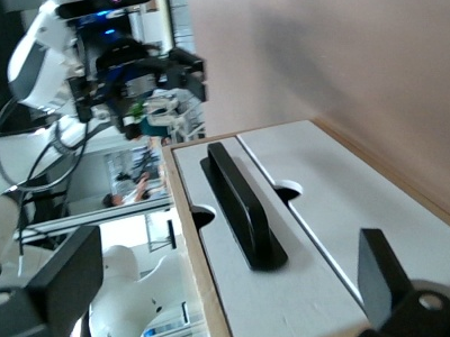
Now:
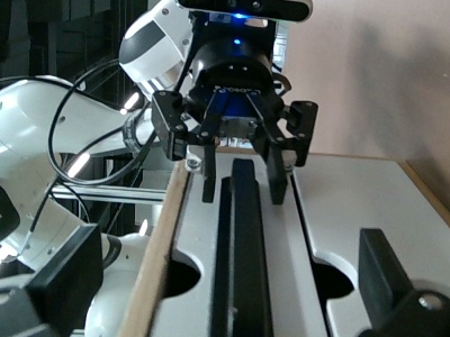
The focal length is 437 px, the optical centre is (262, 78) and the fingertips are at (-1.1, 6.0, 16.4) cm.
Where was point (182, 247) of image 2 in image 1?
[196, 203]
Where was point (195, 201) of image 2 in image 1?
[190, 179]
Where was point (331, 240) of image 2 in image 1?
[282, 172]
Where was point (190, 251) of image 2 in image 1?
[201, 203]
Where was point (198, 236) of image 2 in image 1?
[203, 195]
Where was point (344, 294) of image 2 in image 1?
[296, 196]
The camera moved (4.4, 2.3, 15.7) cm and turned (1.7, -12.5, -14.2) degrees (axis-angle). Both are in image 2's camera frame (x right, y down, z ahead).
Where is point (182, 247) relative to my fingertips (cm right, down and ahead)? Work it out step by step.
Match in image 1: (196, 203)
Lens distortion: small
Without the rotation = (196, 203) rotated by (-1.7, 12.5, 14.2) degrees = (261, 207)
Parallax in x = 261 − 182 = 79 px
Pixels from centre = 261 − 262 = -1 px
Depth = (focal length × move right − pixels from centre × move ahead) / parallax = (437 × 4.4 − (-1) × 15.7) / 79 = (1922.8 − (-15.7)) / 79 = 1938.5 / 79 = 24.5 cm
Right of the camera = (x − centre x) × depth / focal length = (182 − 262) × 24.5 / 437 = -4.5 cm
Down from the camera = (y − centre y) × depth / focal length = (247 − 78) × 24.5 / 437 = 9.5 cm
Offset = (right, down, depth) − fingertips = (-4.5, 9.5, 24.5) − (-1.1, 6.0, 16.4) = (-3.4, 3.5, 8.1) cm
If I closed now, would that point be between the fingertips? no
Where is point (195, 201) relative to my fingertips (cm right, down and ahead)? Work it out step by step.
Match in image 1: (190, 179)
Lens distortion: small
Without the rotation = (190, 179) rotated by (-1.7, 12.5, 14.2) degrees = (261, 182)
Parallax in x = 261 − 195 = 66 px
Pixels from centre = 261 − 262 = -1 px
Depth = (focal length × move right − pixels from centre × move ahead) / parallax = (437 × 4.4 − (-1) × 15.7) / 66 = (1922.8 − (-15.7)) / 66 = 1938.5 / 66 = 29.4 cm
Right of the camera ≈ -4.6 cm
Down from the camera ≈ 8.4 cm
Offset = (right, down, depth) − fingertips = (-4.6, 8.4, 29.4) − (-1.1, 6.0, 16.4) = (-3.5, 2.4, 13.0) cm
If I closed now, would that point be between the fingertips? no
